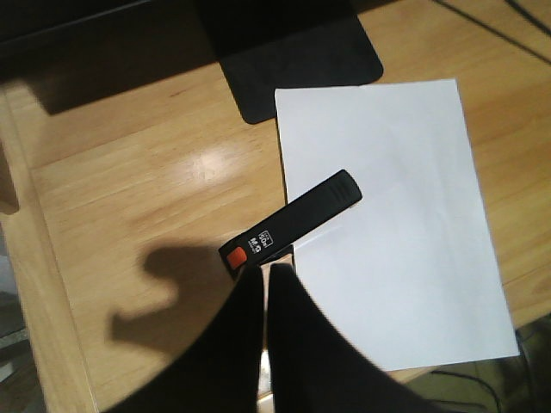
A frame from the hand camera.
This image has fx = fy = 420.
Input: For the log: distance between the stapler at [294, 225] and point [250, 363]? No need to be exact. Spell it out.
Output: thirty-one centimetres
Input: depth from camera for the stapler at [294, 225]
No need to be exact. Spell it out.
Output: thirty-eight centimetres
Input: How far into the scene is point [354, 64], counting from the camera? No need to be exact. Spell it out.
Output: fifty centimetres
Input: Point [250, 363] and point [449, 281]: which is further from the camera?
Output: point [449, 281]
